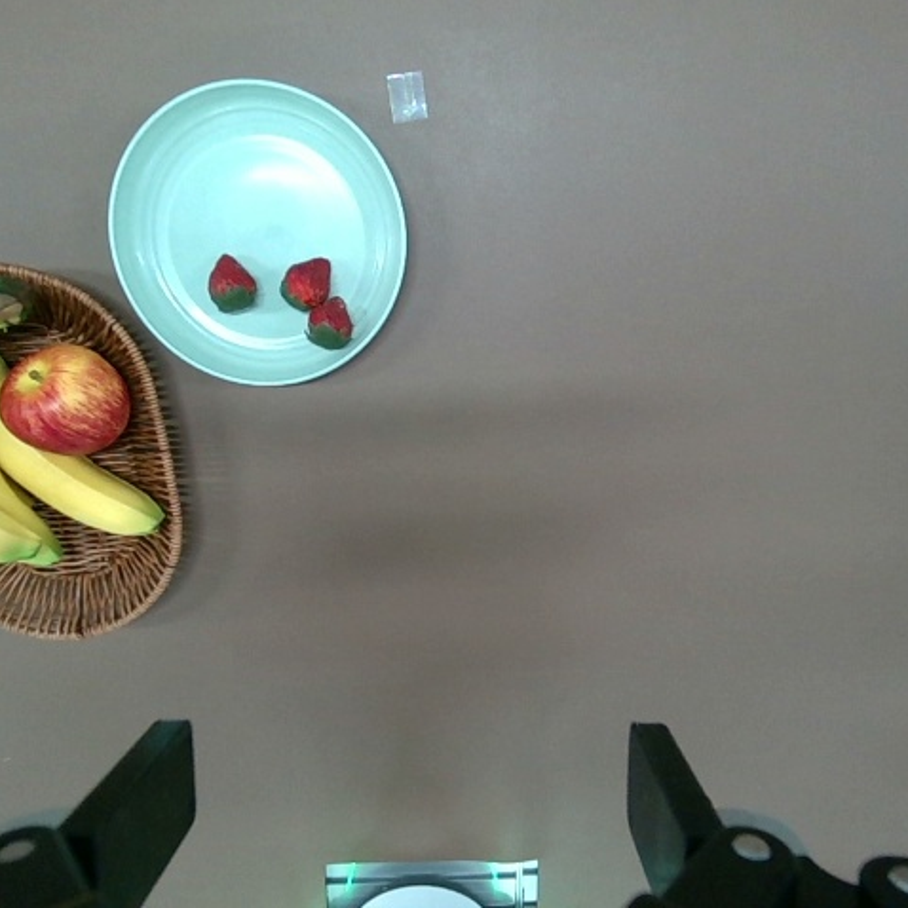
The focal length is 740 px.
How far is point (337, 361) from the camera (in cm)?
51.5
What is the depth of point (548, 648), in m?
0.607
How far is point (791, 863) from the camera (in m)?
0.101
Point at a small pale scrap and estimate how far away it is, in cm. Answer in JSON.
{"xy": [407, 97], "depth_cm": 49.0}
